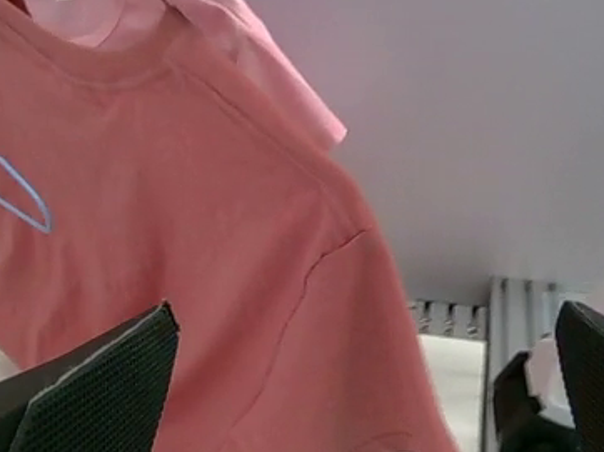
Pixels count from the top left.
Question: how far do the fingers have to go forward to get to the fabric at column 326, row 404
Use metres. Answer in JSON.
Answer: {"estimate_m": 0.102}

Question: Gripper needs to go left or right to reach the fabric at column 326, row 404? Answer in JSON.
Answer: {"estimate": "left"}

